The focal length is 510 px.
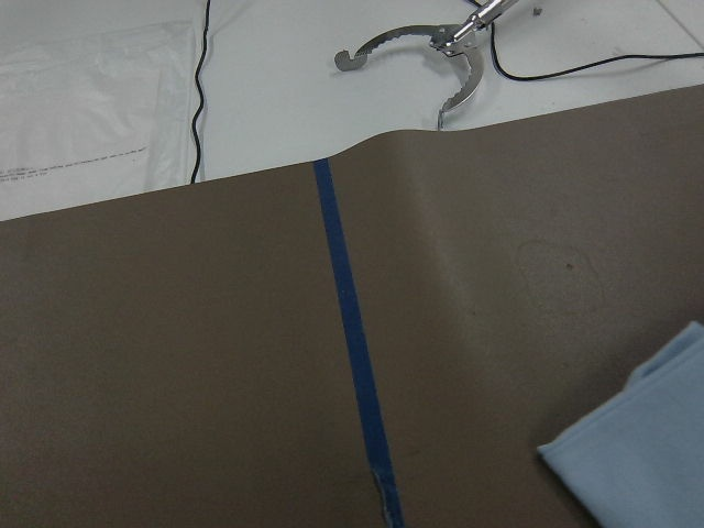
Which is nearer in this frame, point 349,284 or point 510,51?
point 349,284

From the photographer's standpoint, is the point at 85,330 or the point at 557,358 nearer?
the point at 557,358

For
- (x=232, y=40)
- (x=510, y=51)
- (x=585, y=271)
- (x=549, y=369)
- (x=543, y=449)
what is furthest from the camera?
(x=232, y=40)

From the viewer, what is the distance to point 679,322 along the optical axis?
0.252m

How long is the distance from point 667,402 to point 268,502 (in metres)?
0.185

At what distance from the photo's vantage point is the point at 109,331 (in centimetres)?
28.1

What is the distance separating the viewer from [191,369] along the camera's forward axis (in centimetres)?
26.5

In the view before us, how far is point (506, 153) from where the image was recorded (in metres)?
0.325

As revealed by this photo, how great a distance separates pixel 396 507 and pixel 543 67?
47.9 centimetres

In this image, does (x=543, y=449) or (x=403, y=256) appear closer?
(x=543, y=449)

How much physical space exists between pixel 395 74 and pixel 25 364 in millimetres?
434

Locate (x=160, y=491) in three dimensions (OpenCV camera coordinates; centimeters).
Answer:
(-8.8, 10.2, 23.3)

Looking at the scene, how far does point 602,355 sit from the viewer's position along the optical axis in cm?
24.7

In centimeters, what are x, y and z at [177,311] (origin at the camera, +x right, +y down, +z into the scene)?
(-9.7, 2.5, 28.4)

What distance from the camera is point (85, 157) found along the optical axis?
1.696 feet

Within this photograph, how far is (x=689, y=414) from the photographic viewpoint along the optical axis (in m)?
0.228

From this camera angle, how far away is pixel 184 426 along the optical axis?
24.8 cm

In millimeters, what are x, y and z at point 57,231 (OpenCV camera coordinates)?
(-188, -23, 326)

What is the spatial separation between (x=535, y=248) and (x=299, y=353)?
0.141 meters

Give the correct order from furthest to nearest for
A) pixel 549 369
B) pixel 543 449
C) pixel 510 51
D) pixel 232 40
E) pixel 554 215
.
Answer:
1. pixel 232 40
2. pixel 510 51
3. pixel 554 215
4. pixel 549 369
5. pixel 543 449

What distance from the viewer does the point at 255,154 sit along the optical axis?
1.640 feet

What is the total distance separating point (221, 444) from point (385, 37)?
46.8 cm

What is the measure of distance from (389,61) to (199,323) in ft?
1.306
